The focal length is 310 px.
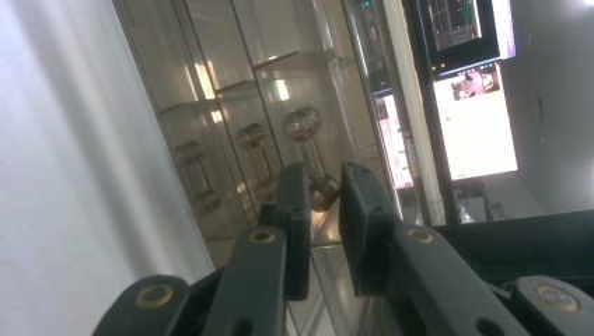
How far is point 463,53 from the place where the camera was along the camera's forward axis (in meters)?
1.328

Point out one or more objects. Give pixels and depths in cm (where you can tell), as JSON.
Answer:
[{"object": "lit monitor", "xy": [475, 119], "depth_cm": 136.2}, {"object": "box wall", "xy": [210, 105]}]

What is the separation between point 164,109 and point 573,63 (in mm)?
2920

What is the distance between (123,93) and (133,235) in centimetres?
6.6

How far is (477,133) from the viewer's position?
4.496ft

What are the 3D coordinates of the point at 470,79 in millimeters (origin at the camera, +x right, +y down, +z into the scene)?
(774, -401, 1342)

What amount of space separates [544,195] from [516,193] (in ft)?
0.620

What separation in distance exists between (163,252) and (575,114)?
296.1 cm

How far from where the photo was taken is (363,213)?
78 millimetres

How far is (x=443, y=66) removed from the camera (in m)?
1.370

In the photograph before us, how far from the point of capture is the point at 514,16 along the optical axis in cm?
226.0

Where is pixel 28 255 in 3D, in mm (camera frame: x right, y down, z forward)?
(-89, 29, 101)

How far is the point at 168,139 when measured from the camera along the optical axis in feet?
0.509

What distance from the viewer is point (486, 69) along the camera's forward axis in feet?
4.293

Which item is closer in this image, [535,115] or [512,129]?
[512,129]

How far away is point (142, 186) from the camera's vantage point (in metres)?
0.142

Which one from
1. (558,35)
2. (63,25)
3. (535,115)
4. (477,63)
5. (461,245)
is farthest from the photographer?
(535,115)

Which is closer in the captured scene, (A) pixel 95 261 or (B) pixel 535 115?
(A) pixel 95 261
